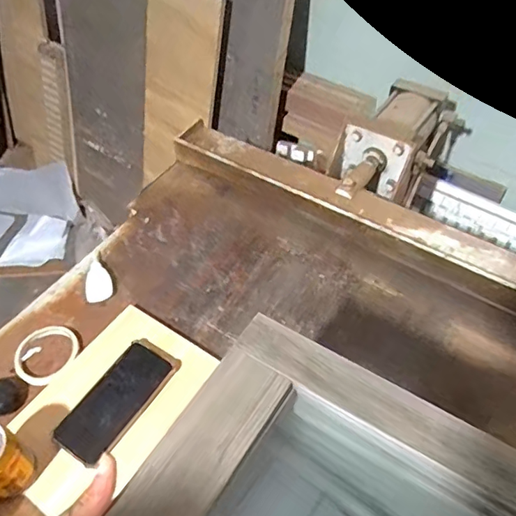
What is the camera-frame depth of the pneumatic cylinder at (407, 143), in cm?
97.8
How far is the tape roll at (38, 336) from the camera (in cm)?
72.4
